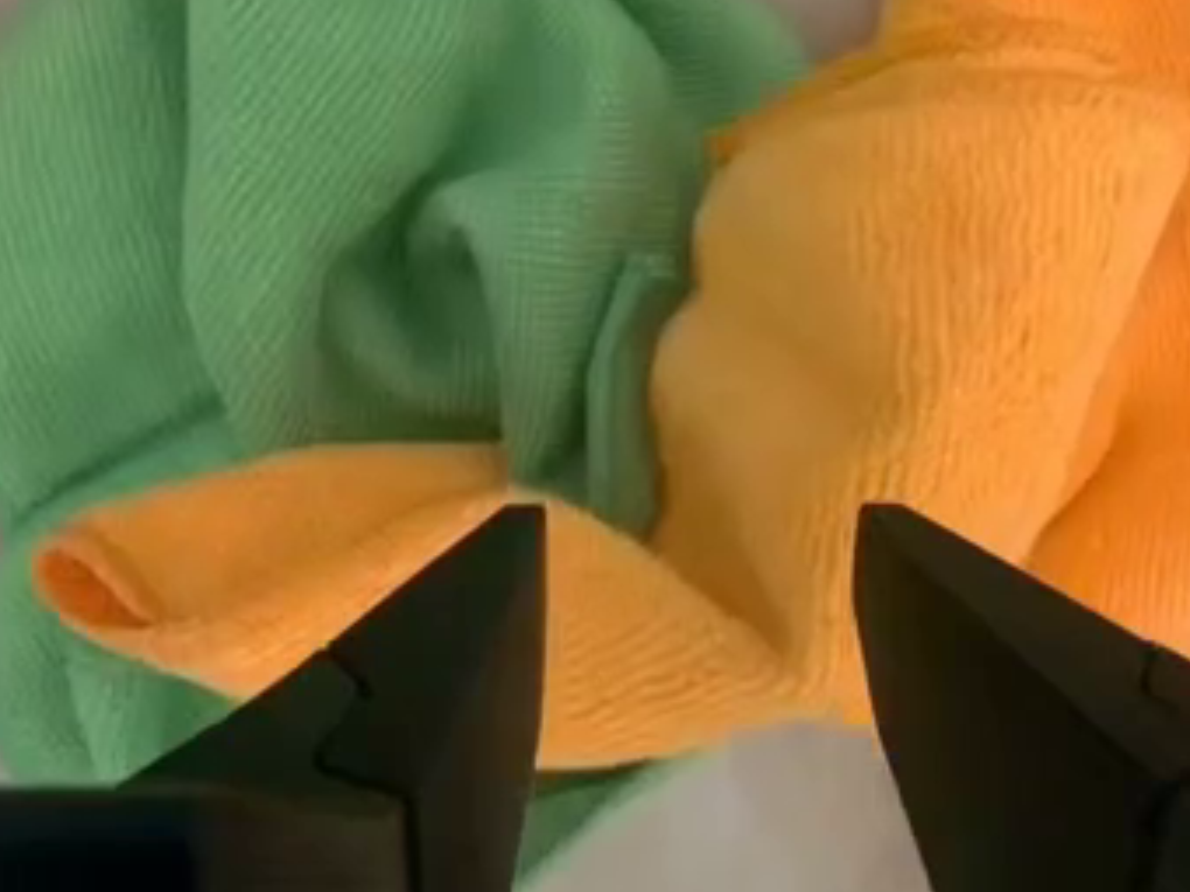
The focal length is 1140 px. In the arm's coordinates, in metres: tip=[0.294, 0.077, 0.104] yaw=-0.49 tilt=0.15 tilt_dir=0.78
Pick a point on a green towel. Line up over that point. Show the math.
Green towel: pixel (306, 173)
Where the gripper would land: (658, 388)
Error right in the picture ≈ -0.053 m
Error up in the picture ≈ 0.032 m
Picture right, in the arm's axes = (cos(yaw), sin(yaw)) = (cos(-0.49), sin(-0.49)) = (0.882, -0.471)
Picture up, in the arm's axes = (-sin(yaw), cos(yaw)) = (0.471, 0.882)
Move = error right × picture right + error up × picture up = -0.053 × (0.882, -0.471) + 0.032 × (0.471, 0.882) = (-0.032, 0.053) m
Goal = tip + move = (0.294, 0.077) + (-0.032, 0.053) = (0.262, 0.130) m
Distance to move = √((-0.032)² + 0.053²) = 0.062 m
Lined up before moving (within 0.02 m)? 0.062 ≥ 0.02, so no
